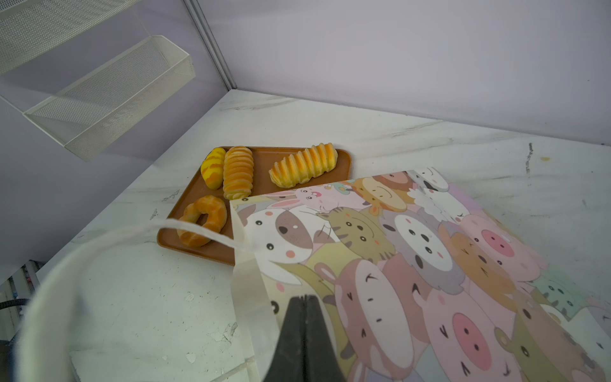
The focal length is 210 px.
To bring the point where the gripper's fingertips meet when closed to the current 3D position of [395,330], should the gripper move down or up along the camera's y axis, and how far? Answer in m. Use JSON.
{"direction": "down", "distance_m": 0.031}

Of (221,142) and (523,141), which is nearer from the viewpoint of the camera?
(523,141)

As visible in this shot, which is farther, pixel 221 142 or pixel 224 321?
pixel 221 142

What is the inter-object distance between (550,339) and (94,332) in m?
0.608

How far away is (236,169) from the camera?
1.529ft

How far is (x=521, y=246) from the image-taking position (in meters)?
0.227

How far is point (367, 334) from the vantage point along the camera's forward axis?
0.397 feet

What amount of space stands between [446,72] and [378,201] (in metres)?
0.366

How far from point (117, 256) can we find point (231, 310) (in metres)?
0.315

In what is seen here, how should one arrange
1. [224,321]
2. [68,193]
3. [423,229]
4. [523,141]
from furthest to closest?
[68,193] → [523,141] → [224,321] → [423,229]

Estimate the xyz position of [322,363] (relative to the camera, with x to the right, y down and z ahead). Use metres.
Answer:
(0.006, 0.048, 0.062)

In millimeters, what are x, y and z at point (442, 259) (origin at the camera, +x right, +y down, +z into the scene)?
(121, 61, 184)

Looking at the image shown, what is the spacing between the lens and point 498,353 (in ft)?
0.461

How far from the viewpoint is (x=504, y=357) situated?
0.139 meters

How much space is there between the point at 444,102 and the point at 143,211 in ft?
2.424

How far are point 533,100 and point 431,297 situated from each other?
44.5 centimetres

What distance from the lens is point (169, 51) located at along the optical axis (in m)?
0.569

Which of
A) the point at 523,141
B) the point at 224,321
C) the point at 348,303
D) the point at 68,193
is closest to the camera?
the point at 348,303

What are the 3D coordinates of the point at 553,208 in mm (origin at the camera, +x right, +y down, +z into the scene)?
(371, 34, 315)

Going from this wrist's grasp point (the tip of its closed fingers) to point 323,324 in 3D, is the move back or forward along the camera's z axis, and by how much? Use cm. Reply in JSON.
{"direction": "back", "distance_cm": 1.9}

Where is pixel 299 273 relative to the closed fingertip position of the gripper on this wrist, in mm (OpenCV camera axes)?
(0, 1, 37)

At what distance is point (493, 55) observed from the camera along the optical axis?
365mm

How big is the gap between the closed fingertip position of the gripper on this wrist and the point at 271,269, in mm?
39

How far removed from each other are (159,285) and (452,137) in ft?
2.061

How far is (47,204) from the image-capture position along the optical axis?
1.700ft

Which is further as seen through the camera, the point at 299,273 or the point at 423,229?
the point at 423,229

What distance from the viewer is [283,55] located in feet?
1.993
